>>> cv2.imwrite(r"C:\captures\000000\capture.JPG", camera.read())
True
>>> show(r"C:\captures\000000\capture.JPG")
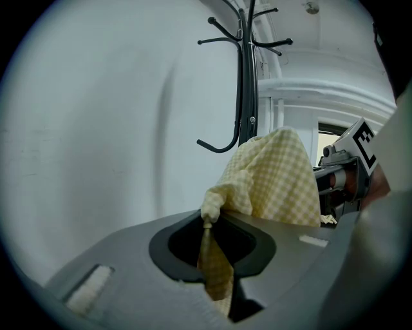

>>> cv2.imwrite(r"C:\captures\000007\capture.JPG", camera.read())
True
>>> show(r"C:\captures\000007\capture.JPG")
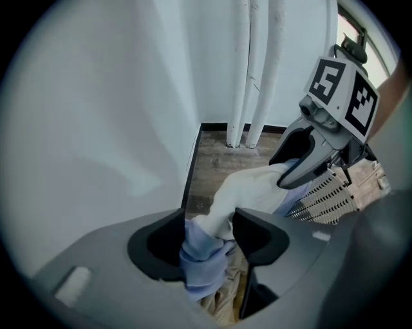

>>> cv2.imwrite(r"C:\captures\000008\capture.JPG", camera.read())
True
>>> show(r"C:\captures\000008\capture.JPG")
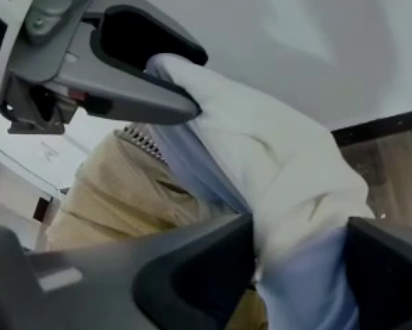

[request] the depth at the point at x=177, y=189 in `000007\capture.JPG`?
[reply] Around 0.412 m.
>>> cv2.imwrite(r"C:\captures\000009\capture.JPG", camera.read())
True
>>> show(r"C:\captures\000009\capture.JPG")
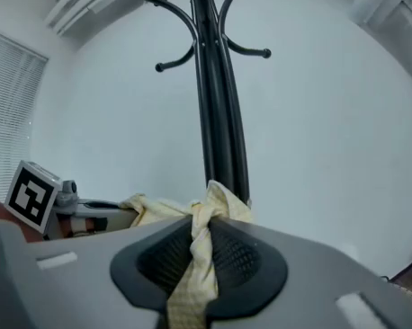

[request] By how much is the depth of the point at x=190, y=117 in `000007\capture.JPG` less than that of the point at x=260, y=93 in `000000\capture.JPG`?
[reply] 0.577 m.
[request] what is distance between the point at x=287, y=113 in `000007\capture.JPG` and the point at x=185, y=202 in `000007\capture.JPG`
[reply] Around 1.133 m.
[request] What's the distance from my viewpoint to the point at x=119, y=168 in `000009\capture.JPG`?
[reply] Around 0.719 m.
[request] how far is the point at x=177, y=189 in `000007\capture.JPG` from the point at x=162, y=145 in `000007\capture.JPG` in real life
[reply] Around 0.212 m.
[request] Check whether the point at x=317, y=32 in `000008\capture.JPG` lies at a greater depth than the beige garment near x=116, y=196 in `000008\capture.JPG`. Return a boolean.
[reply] False
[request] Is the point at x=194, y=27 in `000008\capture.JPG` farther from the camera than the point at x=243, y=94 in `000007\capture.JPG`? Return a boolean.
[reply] False
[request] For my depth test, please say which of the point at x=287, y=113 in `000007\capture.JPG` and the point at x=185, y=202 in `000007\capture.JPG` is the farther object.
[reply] The point at x=287, y=113 in `000007\capture.JPG`.
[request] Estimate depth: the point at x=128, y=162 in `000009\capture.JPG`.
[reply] Around 0.698 m.
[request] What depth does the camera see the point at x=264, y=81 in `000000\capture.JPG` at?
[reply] Around 0.950 m.
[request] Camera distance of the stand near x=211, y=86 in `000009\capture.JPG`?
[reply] Around 0.155 m.
